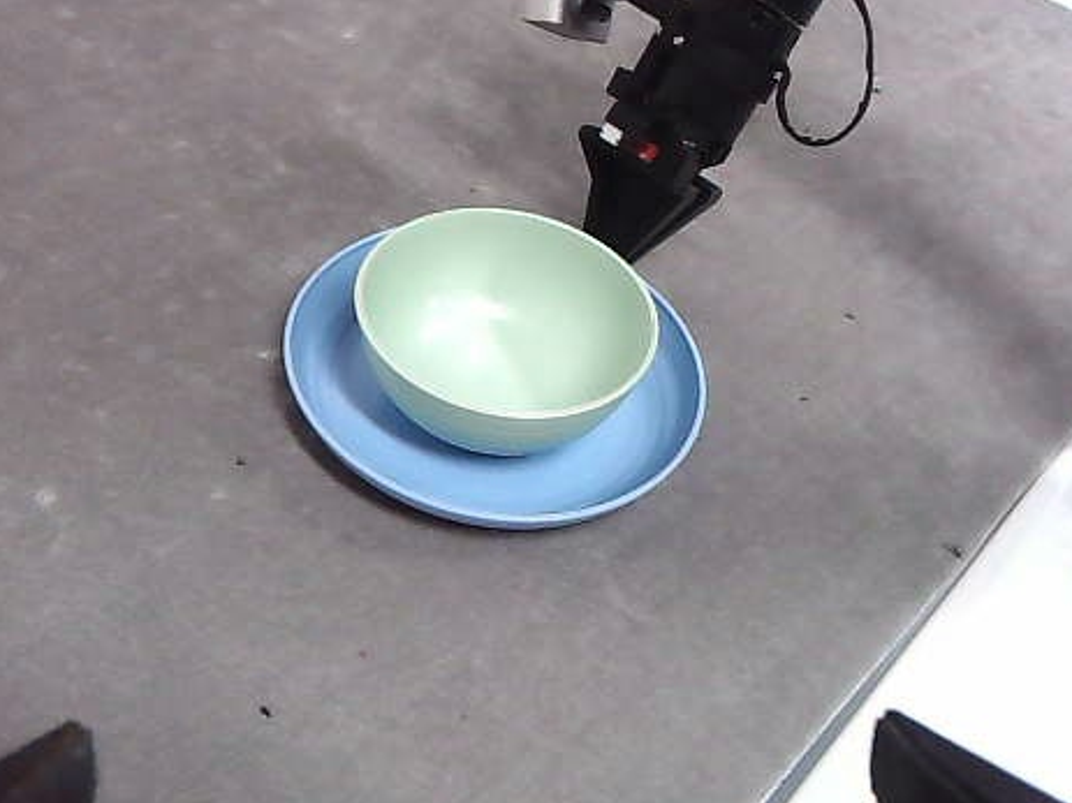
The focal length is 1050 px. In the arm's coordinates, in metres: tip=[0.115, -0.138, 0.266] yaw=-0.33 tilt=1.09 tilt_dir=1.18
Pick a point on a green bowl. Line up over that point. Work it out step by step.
Green bowl: at (508, 329)
Spot straight below the gripper: below the image
Error right in the image ≈ 0.034 m
Error up in the image ≈ 0.351 m
Image right, in the arm's axes = (cos(yaw), sin(yaw)) = (cos(-0.33), sin(-0.33)) = (0.946, -0.324)
Image up, in the arm's axes = (-sin(yaw), cos(yaw)) = (0.324, 0.946)
Move = error right × image right + error up × image up = 0.034 × (0.946, -0.324) + 0.351 × (0.324, 0.946) = (0.146, 0.321) m
Target = tip + move = (0.115, -0.138) + (0.146, 0.321) = (0.261, 0.183) m
Distance to move = √(0.146² + 0.321²) = 0.353 m
Already lined up (within 0.02 m)? 0.353 ≥ 0.02, so no
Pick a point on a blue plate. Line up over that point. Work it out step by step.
Blue plate: at (586, 480)
Spot straight below the gripper: below the image
Error right in the image ≈ 0.070 m
Error up in the image ≈ 0.264 m
Image right, in the arm's axes = (cos(yaw), sin(yaw)) = (cos(-0.33), sin(-0.33)) = (0.946, -0.324)
Image up, in the arm's axes = (-sin(yaw), cos(yaw)) = (0.324, 0.946)
Move = error right × image right + error up × image up = 0.070 × (0.946, -0.324) + 0.264 × (0.324, 0.946) = (0.152, 0.227) m
Target = tip + move = (0.115, -0.138) + (0.152, 0.227) = (0.267, 0.089) m
Distance to move = √(0.152² + 0.227²) = 0.273 m
Already lined up (within 0.02 m)? 0.273 ≥ 0.02, so no
